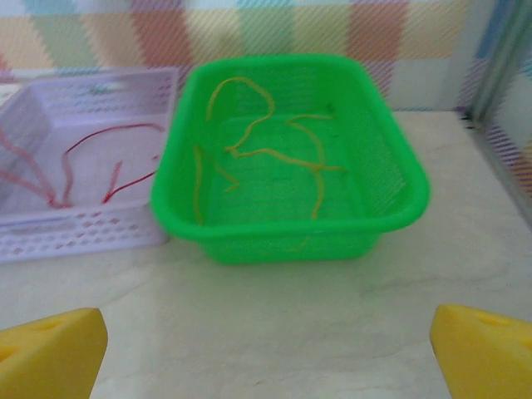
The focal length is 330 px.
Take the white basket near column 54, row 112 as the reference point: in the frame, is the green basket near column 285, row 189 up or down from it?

down

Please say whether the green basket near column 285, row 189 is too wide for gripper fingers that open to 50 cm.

nope

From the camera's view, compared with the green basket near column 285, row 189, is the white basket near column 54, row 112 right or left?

left

